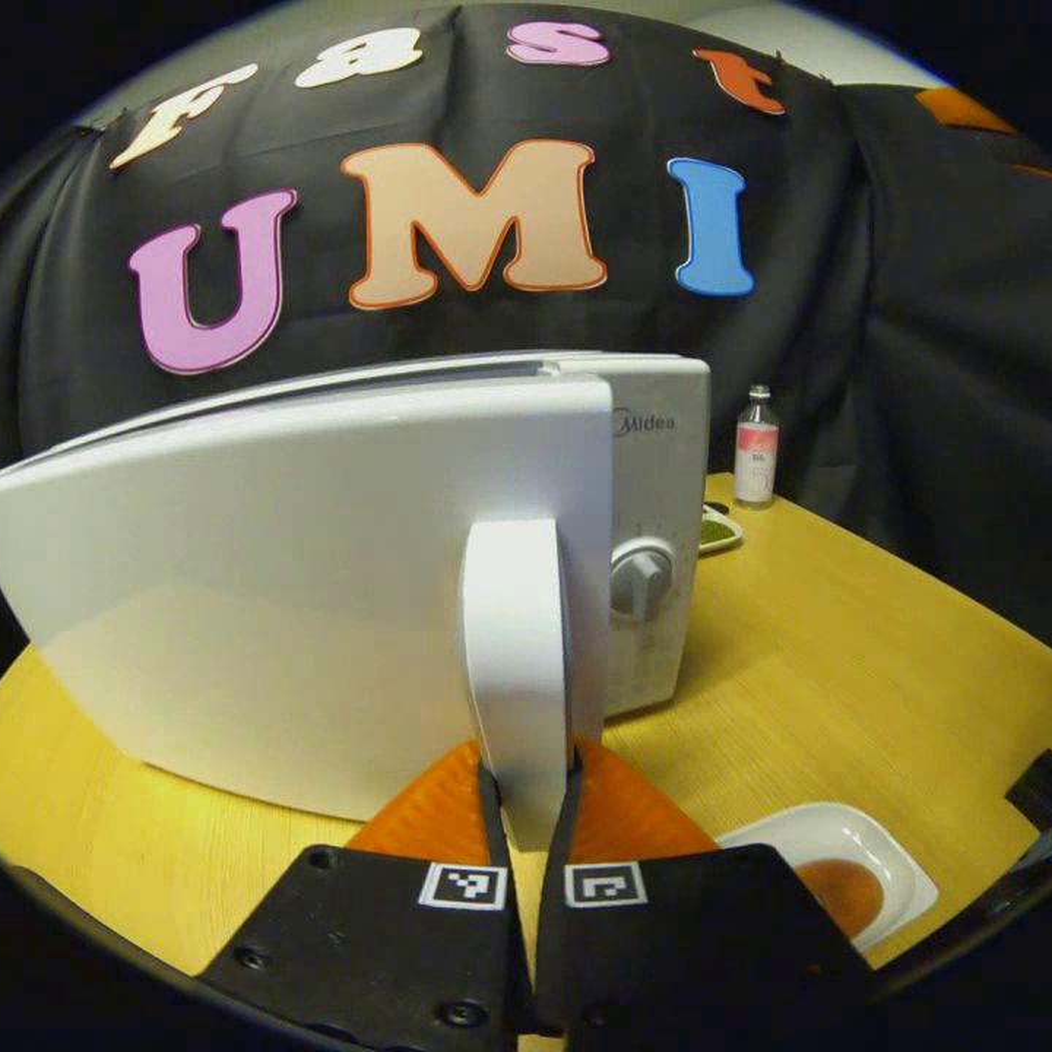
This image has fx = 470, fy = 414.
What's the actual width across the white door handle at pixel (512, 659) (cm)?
About 2.0cm.
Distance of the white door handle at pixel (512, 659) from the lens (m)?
About 0.090m.
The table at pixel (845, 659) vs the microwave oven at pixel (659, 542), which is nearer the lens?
The microwave oven.
